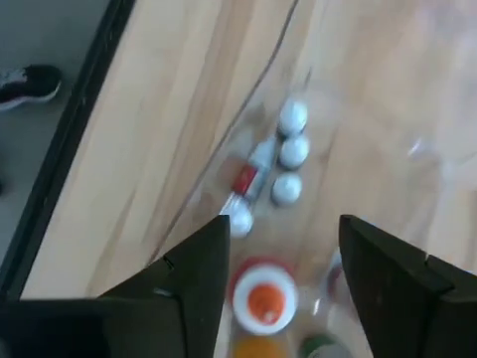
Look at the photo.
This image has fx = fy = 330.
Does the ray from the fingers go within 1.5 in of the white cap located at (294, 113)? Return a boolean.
True
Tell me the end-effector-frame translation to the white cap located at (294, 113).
Right by 0.4 in, then up by 0.8 in, then forward by 4.5 in
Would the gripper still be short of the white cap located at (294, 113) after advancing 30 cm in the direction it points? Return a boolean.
False
